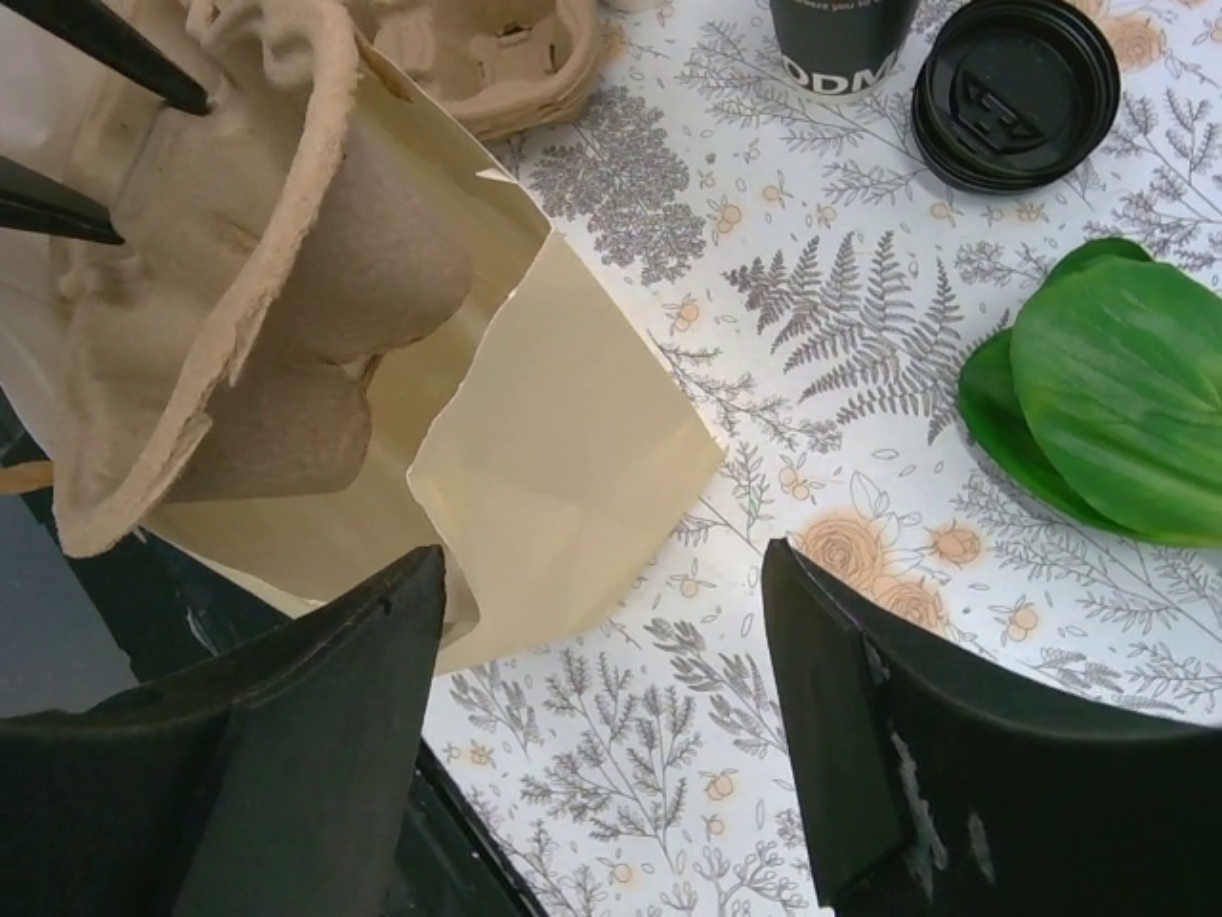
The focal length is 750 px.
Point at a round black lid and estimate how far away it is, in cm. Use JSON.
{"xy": [1012, 86], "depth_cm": 36.5}
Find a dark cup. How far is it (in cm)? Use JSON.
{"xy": [841, 35], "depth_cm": 34.6}
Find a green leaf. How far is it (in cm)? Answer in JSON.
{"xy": [1129, 383], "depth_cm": 29.5}
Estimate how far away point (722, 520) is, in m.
0.39
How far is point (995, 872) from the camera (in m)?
0.06
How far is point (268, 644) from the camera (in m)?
0.09
